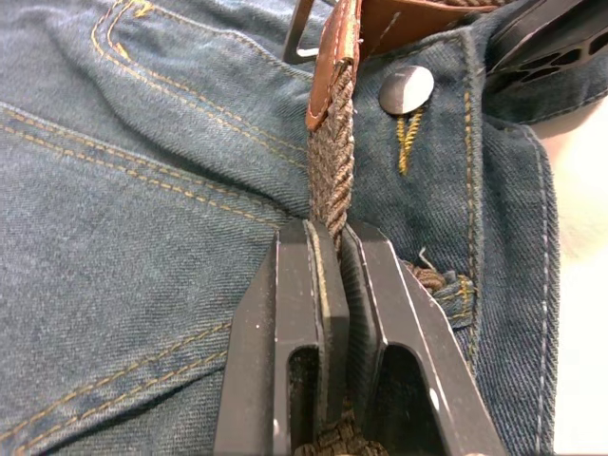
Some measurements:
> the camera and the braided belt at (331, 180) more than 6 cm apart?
Yes
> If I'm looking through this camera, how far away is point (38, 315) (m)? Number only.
0.101
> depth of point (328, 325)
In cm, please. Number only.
6.0
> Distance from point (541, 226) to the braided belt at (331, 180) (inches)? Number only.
2.3
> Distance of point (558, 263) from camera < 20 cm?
Yes
